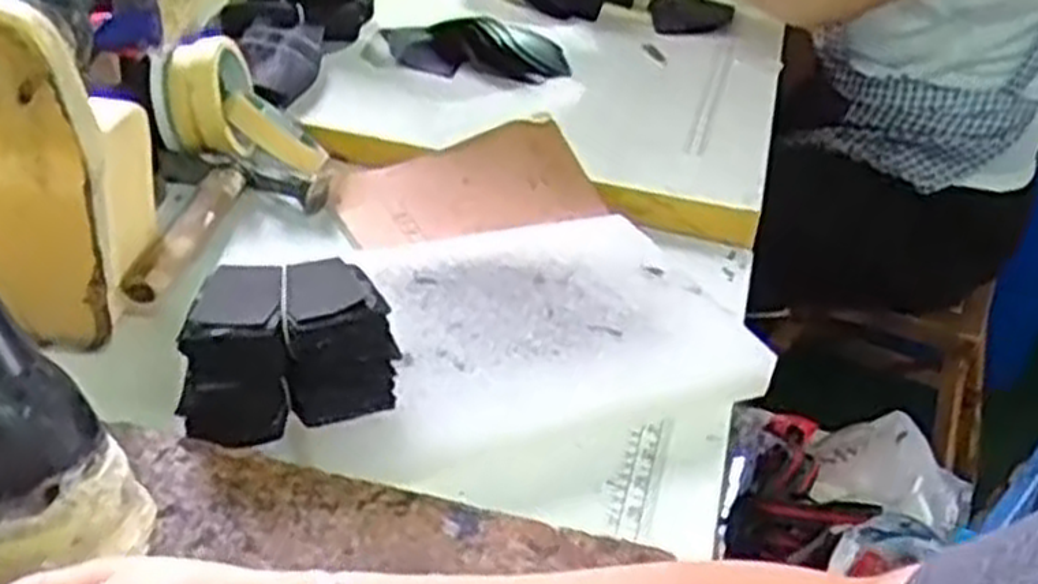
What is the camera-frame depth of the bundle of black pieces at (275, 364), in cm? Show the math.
Opposite edges: (180, 351), (399, 351)
True size parallel to the image plane ~ 11.9 cm
Size in pixels = 399 - 180 = 219 px
Focal length ~ 1050 px
Distance = focal length * true size / size in pixels = 1050 * 11.9 / 219 = 57.1 cm
